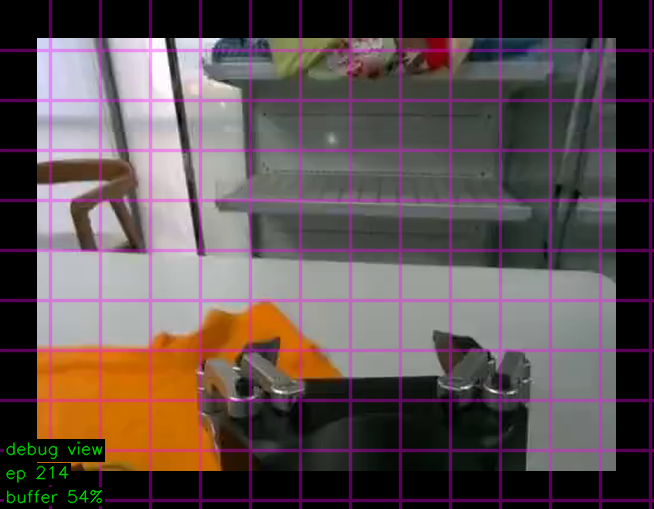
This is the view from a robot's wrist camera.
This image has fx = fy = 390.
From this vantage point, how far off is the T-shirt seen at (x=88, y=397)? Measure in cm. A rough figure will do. 33
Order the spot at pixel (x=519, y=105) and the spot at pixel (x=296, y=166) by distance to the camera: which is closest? spot at pixel (x=519, y=105)
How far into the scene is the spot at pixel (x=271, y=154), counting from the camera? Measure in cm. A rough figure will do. 147
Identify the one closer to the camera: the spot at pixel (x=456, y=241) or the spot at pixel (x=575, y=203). spot at pixel (x=575, y=203)
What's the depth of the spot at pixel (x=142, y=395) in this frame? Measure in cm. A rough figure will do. 33
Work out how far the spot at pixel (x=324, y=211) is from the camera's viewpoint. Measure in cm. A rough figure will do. 113
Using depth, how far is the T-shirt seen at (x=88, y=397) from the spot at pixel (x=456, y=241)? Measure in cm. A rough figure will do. 130
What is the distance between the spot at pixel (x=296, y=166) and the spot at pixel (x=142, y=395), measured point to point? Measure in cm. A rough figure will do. 122
